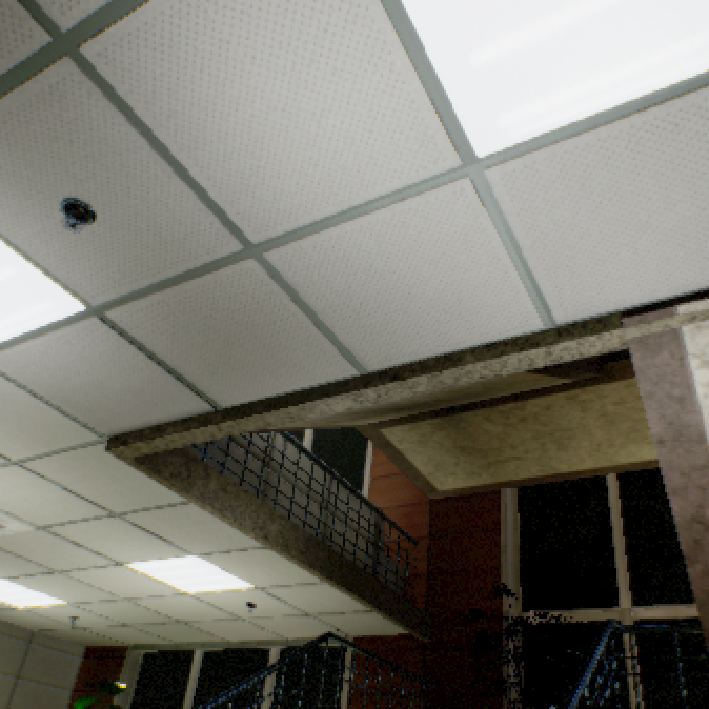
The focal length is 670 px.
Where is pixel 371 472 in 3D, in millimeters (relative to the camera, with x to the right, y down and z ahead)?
(243, 1745, 9654)

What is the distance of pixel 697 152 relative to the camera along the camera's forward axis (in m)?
2.35

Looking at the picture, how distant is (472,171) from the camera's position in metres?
2.52

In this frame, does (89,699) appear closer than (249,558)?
No

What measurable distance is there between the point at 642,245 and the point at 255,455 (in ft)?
14.4

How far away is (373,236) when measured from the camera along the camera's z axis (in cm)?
281

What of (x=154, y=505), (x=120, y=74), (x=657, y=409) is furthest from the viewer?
(x=154, y=505)

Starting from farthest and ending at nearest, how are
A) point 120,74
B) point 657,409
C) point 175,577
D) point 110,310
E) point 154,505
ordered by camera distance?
point 175,577 > point 154,505 > point 110,310 > point 657,409 > point 120,74

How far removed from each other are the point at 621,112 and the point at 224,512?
13.2ft

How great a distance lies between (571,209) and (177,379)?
231 centimetres

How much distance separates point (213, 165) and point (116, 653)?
980cm

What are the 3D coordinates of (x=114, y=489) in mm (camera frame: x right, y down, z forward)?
(-1872, 1069, 5193)

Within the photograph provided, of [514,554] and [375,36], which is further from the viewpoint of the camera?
[514,554]

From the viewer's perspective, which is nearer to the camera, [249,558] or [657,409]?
[657,409]

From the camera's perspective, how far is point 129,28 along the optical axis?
2.22 metres

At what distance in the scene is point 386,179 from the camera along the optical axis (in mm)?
2577

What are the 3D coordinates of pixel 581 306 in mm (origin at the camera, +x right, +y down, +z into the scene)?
(1008, -202, 3011)

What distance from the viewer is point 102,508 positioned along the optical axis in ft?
18.2

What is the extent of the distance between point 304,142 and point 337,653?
24.8 feet

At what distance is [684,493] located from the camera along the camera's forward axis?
10.5 feet

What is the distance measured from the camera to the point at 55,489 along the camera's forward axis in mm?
5313

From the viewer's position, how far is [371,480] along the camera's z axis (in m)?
9.57

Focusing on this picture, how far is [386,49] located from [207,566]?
557 centimetres
